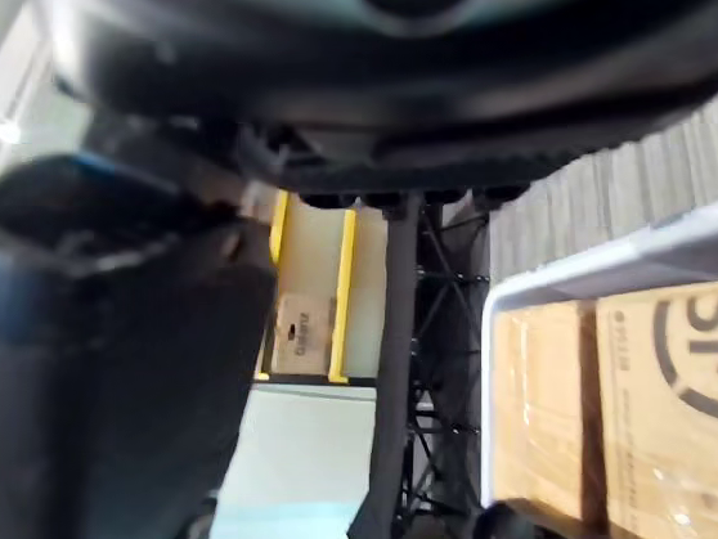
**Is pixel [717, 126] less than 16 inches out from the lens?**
Nope.

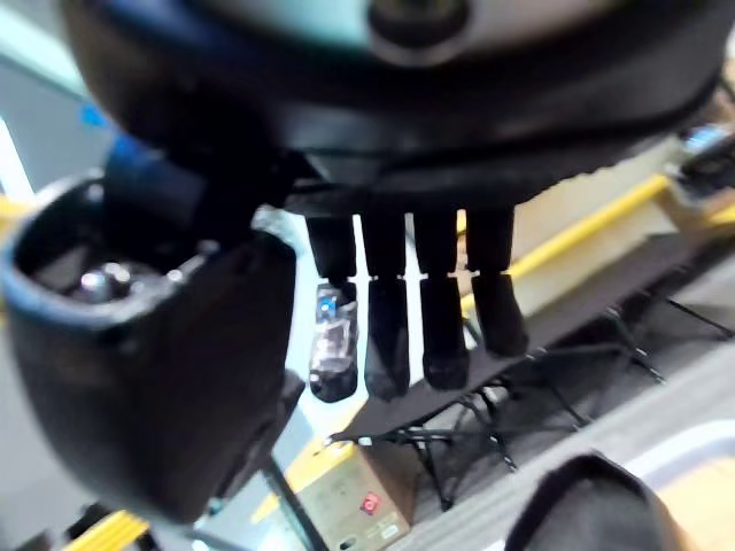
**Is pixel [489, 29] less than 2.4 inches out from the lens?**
Yep.

